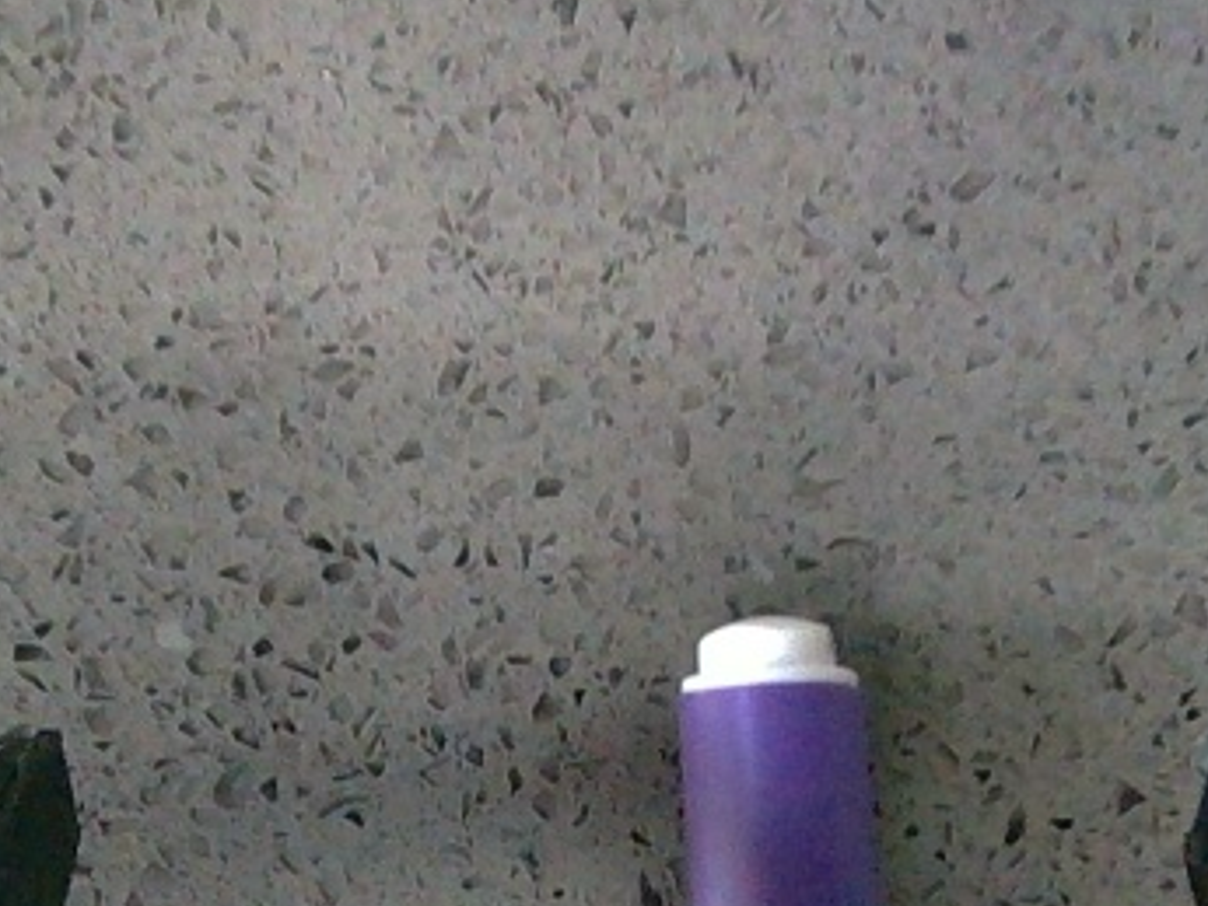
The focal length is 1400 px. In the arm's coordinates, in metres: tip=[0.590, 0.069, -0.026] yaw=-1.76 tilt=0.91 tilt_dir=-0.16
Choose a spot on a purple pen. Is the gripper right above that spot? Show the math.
Purple pen: at (782, 841)
Spot straight below the gripper: (600, 852)
Gap right in the image ≈ 0.014 m
Gap up in the image ≈ 0.000 m
Image right, in the arm's axes = (cos(yaw), sin(yaw)) = (cos(-1.76), sin(-1.76)) = (-0.188, -0.982)
Image up, in the arm's axes = (-sin(yaw), cos(yaw)) = (0.982, -0.188)
Move = gap right · image right + gap up · image up = 0.014 · (-0.188, -0.982) + 0.000 · (0.982, -0.188) = (-0.003, -0.014) m
Target = tip + move = (0.590, 0.069) + (-0.003, -0.014) = (0.587, 0.055) m
Length of the move = √((-0.003)² + (-0.014)²) = 0.014 m
Lined up (within 0.02 m)? 0.014 < 0.02, so yes
